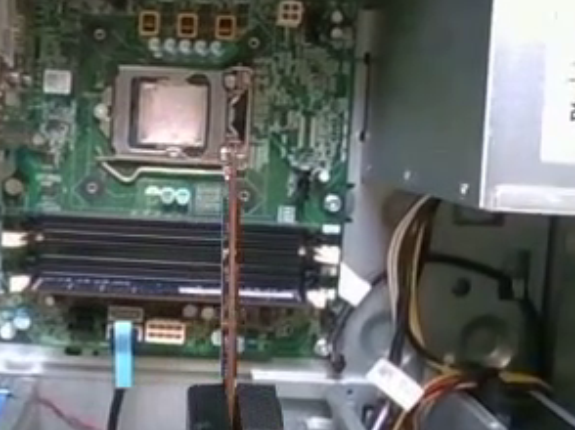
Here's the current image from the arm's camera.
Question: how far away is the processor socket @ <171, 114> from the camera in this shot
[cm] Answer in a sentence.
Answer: The z-distance from the camera to the processor socket @ <171, 114> is 36.7 centimeters.

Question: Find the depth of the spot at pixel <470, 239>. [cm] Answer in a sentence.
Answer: Measured from the camera, the spot at pixel <470, 239> is 41.0 centimeters away.

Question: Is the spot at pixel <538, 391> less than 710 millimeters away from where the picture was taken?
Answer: yep

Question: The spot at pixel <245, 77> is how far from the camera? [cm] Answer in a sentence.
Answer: The distance between the lens and the spot at pixel <245, 77> is 37.1 centimeters.

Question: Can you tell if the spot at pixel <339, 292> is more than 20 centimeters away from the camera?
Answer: yep

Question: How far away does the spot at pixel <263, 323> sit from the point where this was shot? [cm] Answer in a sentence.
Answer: The spot at pixel <263, 323> sits 39.0 centimeters from the camera.

